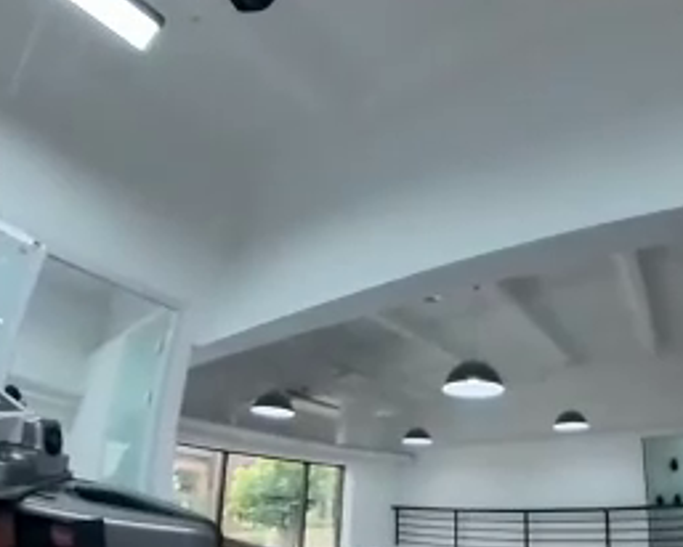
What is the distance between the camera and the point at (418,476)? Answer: The depth is 730.5 centimeters.
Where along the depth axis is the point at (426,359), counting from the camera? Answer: Close to 594.5 centimeters.
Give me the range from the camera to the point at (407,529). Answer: 696.2 centimeters from the camera.
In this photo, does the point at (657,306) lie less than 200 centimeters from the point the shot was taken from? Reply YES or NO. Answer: NO
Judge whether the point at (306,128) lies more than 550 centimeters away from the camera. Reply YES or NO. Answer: NO
